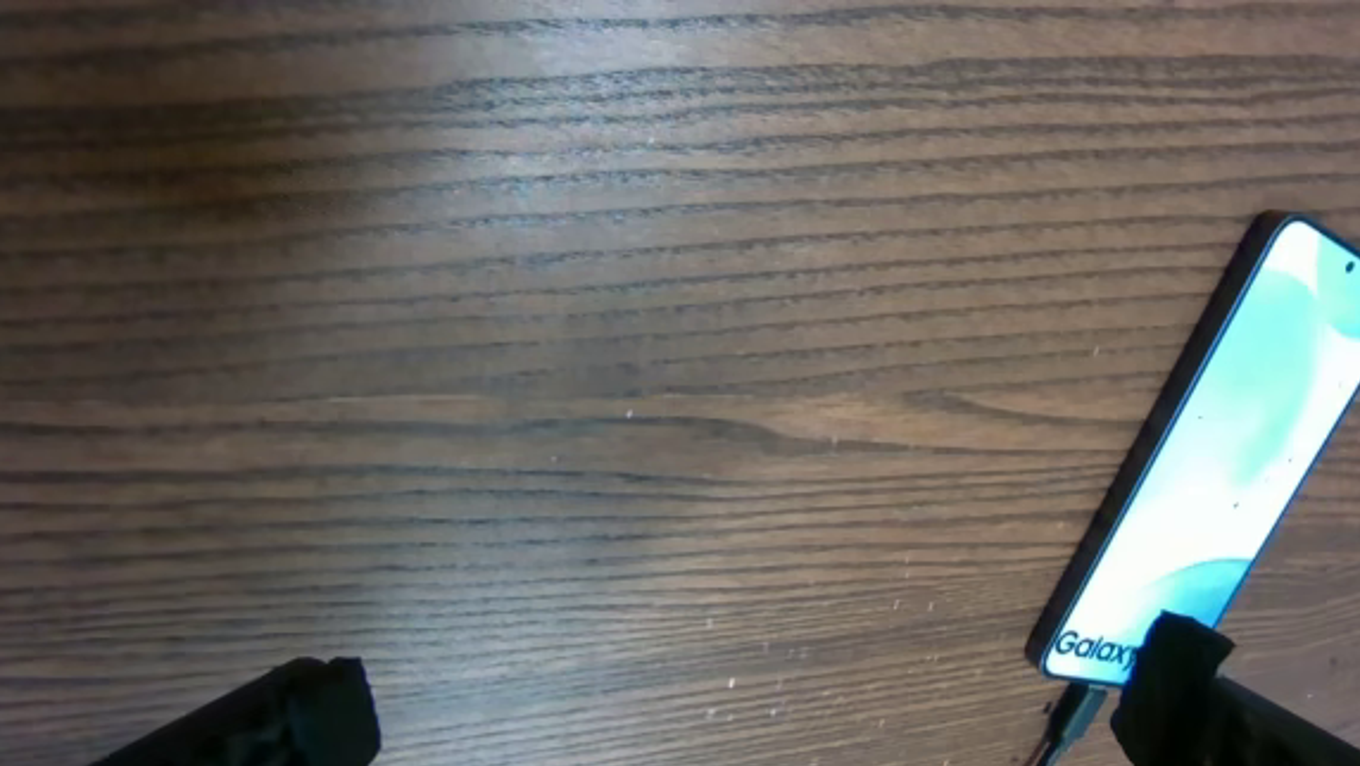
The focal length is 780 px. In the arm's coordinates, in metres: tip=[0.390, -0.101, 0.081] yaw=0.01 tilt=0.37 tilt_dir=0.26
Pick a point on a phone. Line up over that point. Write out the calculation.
Phone: pixel (1306, 305)
Going straight down, the gripper lands at: (576, 445)
Offset right in the image ~ 0.217 m
Offset up in the image ~ 0.022 m
Image right, in the arm's axes = (cos(yaw), sin(yaw)) = (cos(0.01), sin(0.01)) = (1.000, 0.010)
Image up, in the arm's axes = (-sin(yaw), cos(yaw)) = (-0.010, 1.000)
Move = offset right * image right + offset up * image up = 0.217 * (1.000, 0.010) + 0.022 * (-0.010, 1.000) = (0.217, 0.024) m
Target = tip + move = (0.390, -0.101) + (0.217, 0.024) = (0.607, -0.077) m
Length of the move = sqrt(0.217**2 + 0.024**2) = 0.218 m
Already lined up (within 0.02 m)? 0.218 >= 0.02, so no
